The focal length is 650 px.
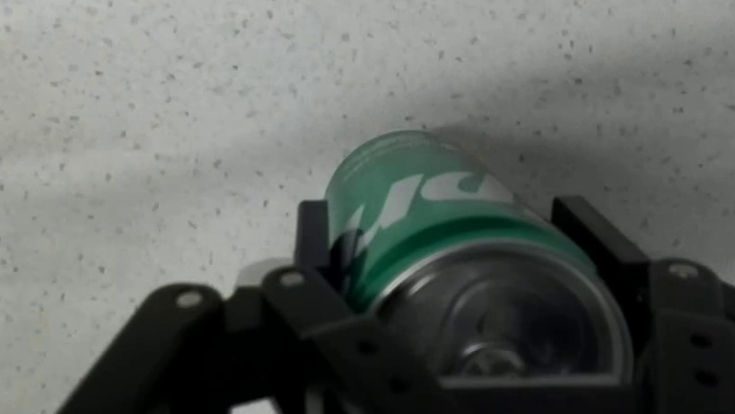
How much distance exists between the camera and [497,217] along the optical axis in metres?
0.13

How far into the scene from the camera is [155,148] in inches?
9.18

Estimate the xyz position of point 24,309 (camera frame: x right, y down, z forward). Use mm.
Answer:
(-133, 40, 249)

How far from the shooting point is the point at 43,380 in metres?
0.26

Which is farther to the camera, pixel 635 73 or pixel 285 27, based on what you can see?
pixel 635 73

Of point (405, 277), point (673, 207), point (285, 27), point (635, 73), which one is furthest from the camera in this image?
point (673, 207)

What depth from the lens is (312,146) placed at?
24.0 centimetres

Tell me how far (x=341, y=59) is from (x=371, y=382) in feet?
0.53

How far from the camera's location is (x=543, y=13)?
233mm

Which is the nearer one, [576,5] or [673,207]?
[576,5]

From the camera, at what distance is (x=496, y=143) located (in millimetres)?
248

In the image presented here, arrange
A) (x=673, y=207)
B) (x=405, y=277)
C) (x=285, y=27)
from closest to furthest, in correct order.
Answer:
(x=405, y=277)
(x=285, y=27)
(x=673, y=207)

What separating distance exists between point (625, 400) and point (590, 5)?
6.88 inches

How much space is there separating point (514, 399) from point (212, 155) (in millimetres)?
167

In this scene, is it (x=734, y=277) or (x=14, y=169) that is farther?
(x=734, y=277)

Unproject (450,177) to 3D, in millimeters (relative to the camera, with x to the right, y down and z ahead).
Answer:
(19, -7, 156)

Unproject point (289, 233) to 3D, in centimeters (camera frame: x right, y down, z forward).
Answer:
(-3.0, 1.0, 25.1)

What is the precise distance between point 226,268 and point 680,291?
0.562ft

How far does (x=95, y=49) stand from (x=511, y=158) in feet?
0.51

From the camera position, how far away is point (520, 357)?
0.13m

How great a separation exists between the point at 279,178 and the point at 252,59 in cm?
4.5

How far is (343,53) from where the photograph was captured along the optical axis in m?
0.23

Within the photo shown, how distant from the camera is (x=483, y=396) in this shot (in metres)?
0.10
